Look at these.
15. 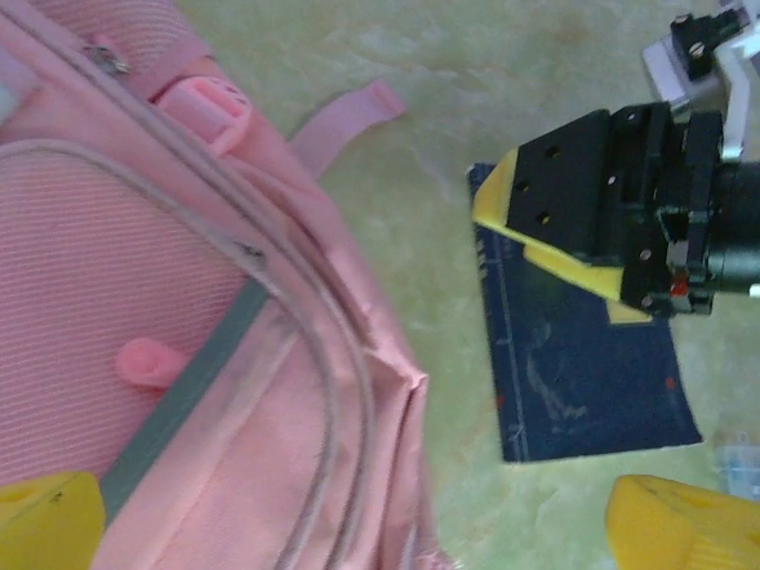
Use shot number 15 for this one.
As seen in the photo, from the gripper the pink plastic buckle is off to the left.
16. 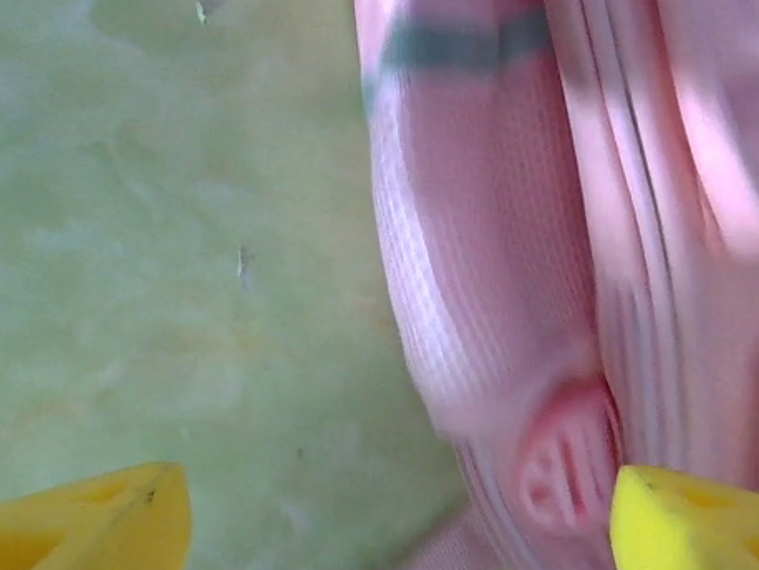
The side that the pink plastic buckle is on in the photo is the right.
